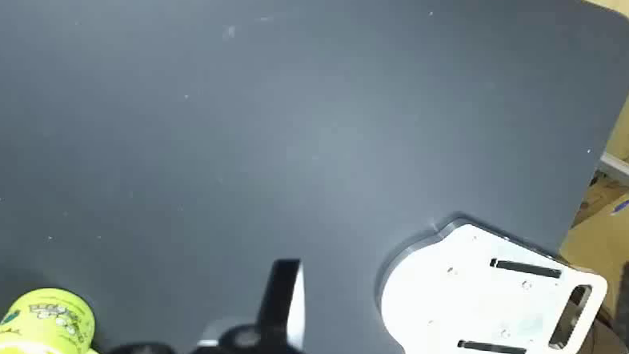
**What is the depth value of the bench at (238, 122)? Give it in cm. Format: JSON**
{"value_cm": 58.5}

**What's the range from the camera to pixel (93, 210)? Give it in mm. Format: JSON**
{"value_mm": 592}

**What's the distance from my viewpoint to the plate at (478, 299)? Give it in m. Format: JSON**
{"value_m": 0.681}

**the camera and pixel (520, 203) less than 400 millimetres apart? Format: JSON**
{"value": false}

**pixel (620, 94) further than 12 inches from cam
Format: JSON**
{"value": true}

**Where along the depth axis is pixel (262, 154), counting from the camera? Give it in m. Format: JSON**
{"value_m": 0.599}

